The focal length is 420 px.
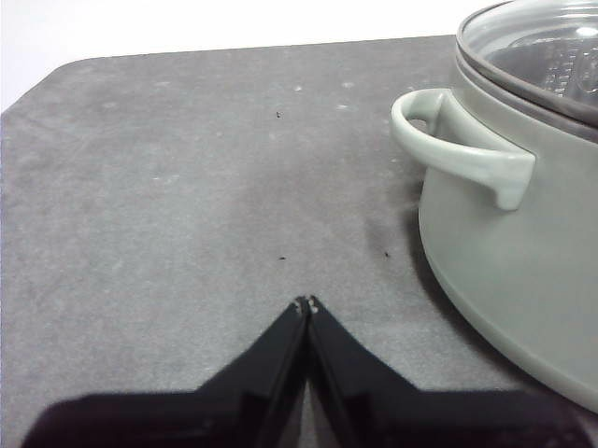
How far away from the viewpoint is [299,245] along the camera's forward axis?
31.0 centimetres

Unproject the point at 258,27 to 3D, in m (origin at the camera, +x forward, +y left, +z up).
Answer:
(0.708, 0.079, 0.328)

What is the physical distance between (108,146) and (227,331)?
29.5 centimetres

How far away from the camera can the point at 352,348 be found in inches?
3.73

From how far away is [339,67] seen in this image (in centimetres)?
61.7

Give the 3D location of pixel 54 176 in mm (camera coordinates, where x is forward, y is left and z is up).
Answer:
(403, 237, 45)

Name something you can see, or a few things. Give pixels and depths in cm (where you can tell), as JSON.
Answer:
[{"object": "steamer", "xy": [523, 234], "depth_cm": 17.1}, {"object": "glass lid", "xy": [533, 48]}]

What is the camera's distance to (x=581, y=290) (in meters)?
0.158

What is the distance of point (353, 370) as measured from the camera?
3.37 inches

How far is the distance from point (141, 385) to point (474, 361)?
0.178 metres

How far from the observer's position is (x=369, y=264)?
0.291 meters

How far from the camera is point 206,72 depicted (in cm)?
62.4

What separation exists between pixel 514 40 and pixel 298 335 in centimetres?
24.5

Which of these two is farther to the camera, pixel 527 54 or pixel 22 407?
pixel 527 54

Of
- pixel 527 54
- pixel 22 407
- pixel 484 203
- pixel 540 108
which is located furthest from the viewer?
pixel 527 54

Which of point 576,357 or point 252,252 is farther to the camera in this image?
point 252,252

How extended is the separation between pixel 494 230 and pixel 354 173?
0.212 meters

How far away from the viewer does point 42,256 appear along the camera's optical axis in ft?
1.027
